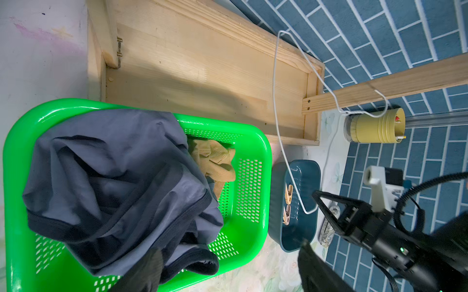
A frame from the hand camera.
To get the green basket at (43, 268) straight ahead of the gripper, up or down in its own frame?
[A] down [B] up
[A]
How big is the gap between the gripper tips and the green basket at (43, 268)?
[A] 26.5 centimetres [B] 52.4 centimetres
[A]
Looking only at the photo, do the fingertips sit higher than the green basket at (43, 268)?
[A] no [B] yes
[B]
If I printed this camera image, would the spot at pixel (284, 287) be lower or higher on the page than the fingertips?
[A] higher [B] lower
[B]
